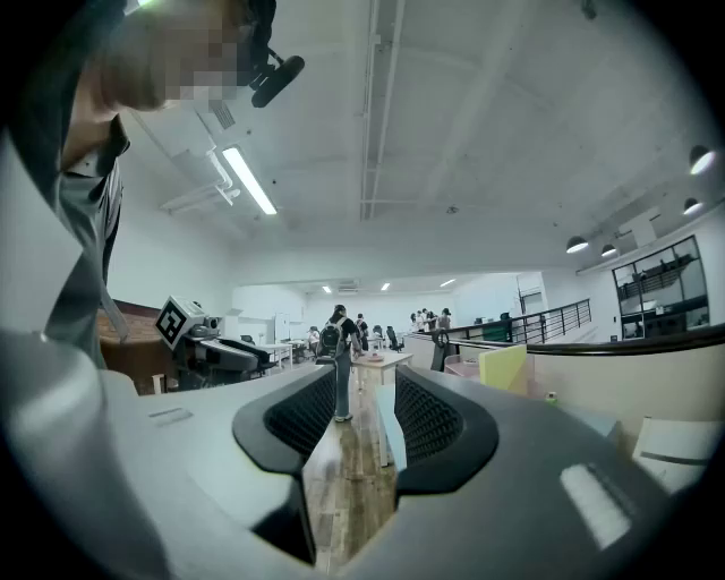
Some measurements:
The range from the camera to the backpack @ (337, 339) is 189 centimetres.
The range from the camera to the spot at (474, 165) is 218 centimetres.
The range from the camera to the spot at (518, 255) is 328 centimetres.
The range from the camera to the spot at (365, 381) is 335 centimetres.
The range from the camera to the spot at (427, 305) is 522 centimetres.
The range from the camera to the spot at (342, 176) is 239 centimetres.
